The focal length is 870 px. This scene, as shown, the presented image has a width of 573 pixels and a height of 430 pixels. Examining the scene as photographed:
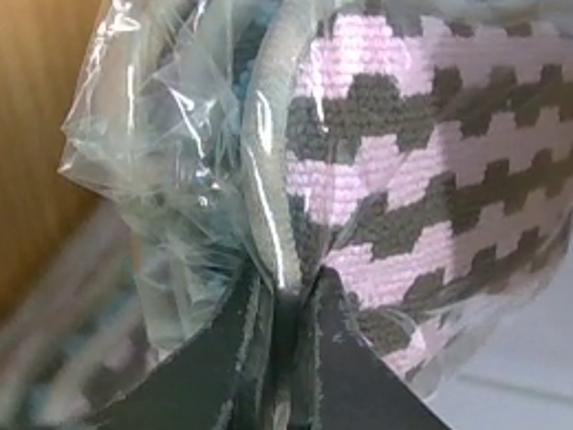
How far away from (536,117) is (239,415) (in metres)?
0.107

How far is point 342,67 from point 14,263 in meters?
0.176

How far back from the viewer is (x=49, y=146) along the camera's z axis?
0.287 metres

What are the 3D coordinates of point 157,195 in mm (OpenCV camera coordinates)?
(-22, -3, 147)

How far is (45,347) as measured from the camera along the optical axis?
26.6 centimetres

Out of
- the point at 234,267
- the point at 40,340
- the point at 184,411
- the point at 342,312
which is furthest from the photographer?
the point at 40,340

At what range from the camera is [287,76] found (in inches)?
5.24

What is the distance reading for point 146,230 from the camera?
6.02 inches

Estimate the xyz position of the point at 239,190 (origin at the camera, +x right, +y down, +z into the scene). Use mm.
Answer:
(-7, -4, 138)

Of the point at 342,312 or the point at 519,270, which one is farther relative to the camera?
the point at 519,270

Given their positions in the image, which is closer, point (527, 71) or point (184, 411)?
point (184, 411)

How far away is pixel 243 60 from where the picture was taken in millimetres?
140

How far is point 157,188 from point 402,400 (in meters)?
0.072

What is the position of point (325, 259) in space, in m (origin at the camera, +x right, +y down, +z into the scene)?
(0.006, 0.007, 0.142)

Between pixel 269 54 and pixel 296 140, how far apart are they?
0.55 inches

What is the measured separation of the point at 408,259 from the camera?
0.509 feet

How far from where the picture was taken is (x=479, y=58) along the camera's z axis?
0.506 ft

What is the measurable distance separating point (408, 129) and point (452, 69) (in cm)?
1.4

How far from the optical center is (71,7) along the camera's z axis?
0.283m

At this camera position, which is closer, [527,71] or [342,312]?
[342,312]

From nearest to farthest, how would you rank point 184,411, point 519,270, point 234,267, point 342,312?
point 184,411 → point 342,312 → point 234,267 → point 519,270

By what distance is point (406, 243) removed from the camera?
154mm

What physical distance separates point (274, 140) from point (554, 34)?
0.227 ft
